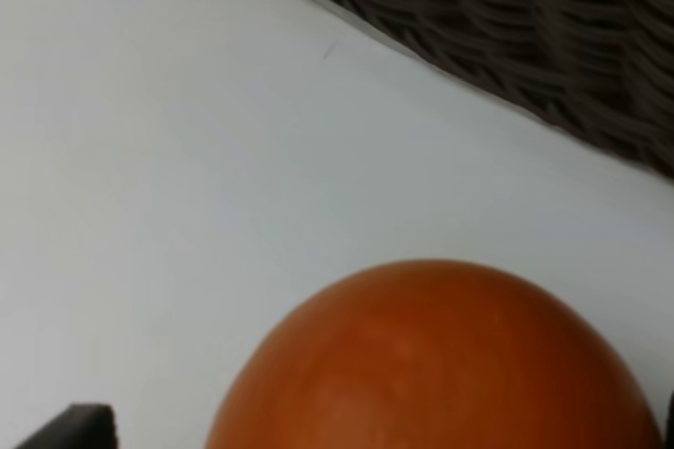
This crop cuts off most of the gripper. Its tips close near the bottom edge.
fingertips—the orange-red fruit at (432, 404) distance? Something like 0.024 m.
